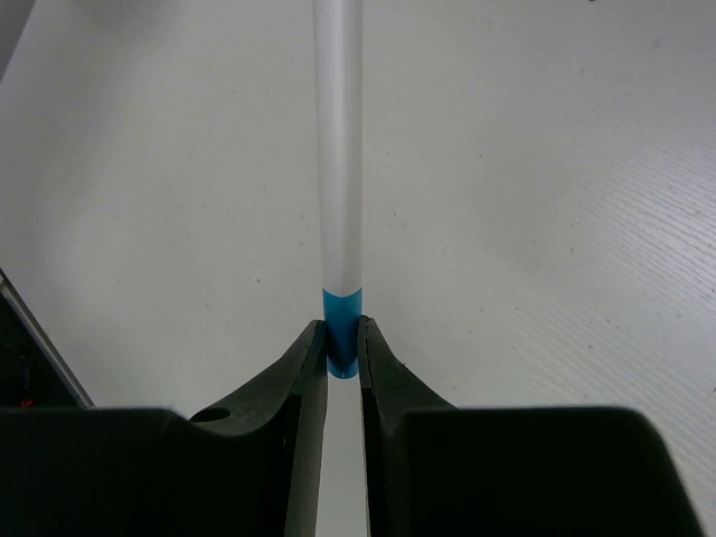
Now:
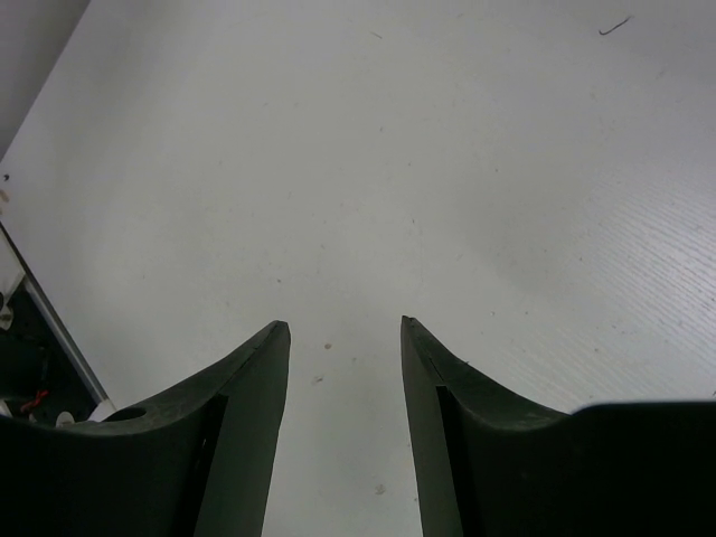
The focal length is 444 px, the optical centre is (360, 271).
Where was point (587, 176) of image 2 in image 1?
[578, 160]
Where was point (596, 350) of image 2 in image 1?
[590, 347]
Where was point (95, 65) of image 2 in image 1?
[54, 54]
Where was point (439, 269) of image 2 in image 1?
[423, 264]
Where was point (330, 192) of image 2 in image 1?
[307, 186]
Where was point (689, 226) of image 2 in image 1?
[688, 212]
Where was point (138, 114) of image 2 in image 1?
[103, 107]
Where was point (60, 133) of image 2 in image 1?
[25, 130]
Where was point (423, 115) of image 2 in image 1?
[401, 98]
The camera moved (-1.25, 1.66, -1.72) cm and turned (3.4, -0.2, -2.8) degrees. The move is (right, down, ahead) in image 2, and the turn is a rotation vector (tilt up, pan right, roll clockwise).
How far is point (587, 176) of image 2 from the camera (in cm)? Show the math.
In image 1: (578, 160)
Lens distortion: small
Without the rotation = (578, 160) rotated by (-3.4, 0.2, 2.8) degrees = (582, 198)
Parallax in y = 198 − 176 = 22 px
Pixels from centre = 198 − 271 = -73 px
Depth = (focal length × move down − pixels from centre × move ahead) ÷ parallax = (444 × 1.66 − (-73) × (-1.72)) ÷ 22 = (737.04 − 125.56) ÷ 22 = 611.48 ÷ 22 = 27.8 cm
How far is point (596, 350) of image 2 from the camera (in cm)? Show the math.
In image 1: (590, 347)
Lens distortion: small
Without the rotation = (590, 347) rotated by (-3.4, 0.2, 2.8) degrees = (590, 386)
Parallax in y = 386 − 350 = 36 px
Pixels from centre = 386 − 271 = 115 px
Depth = (focal length × move down − pixels from centre × move ahead) ÷ parallax = (444 × 1.66 − 115 × (-1.72)) ÷ 36 = (737.04 − (-197.8)) ÷ 36 = 934.84 ÷ 36 = 26.0 cm
